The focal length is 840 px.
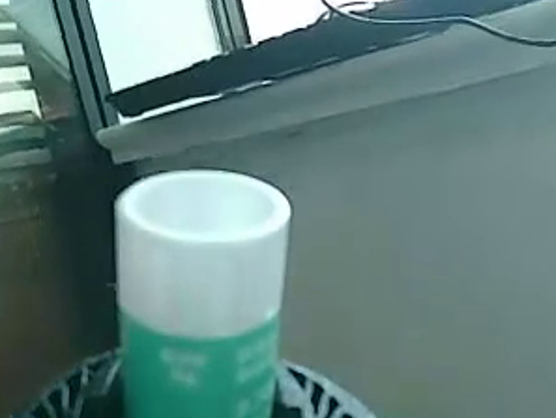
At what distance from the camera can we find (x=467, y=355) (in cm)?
51.5

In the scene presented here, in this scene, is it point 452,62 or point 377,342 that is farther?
point 377,342

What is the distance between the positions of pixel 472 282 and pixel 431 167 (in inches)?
2.79

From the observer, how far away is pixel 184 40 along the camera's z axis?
30.34 inches

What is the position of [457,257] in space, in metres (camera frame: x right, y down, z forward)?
(0.105, 0.029, 0.501)

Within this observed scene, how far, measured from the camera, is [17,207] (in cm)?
68.6

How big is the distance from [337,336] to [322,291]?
3.3 centimetres

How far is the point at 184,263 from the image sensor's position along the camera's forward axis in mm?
102

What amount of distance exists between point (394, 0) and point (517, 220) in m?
0.136

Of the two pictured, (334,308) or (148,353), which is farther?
(334,308)

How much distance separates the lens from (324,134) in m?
0.547

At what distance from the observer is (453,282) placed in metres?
0.508

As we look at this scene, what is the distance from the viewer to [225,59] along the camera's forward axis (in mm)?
545

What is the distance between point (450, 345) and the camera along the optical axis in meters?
0.523

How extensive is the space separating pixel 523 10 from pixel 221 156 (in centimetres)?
27.9

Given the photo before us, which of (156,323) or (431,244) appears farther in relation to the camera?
(431,244)

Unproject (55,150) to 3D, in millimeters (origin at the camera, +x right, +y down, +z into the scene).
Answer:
(-190, -49, 712)
